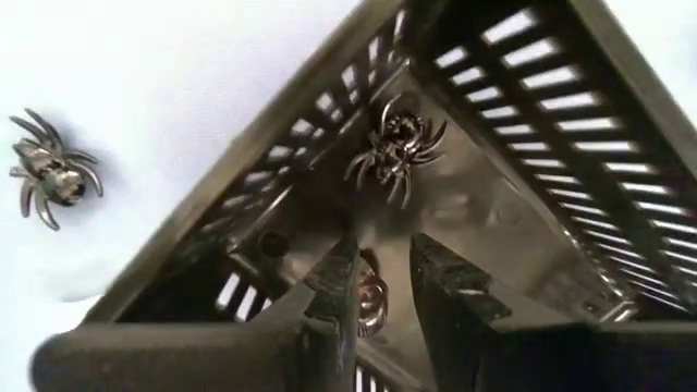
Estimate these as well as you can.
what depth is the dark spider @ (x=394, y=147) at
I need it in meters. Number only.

0.107

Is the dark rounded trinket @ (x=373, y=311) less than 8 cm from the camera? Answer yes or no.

No

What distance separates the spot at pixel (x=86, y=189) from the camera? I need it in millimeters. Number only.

108

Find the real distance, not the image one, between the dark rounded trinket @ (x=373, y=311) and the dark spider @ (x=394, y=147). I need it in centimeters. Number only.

5.5

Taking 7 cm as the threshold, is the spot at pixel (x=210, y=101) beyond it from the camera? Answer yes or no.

Yes

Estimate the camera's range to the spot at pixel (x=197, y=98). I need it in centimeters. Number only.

10.5

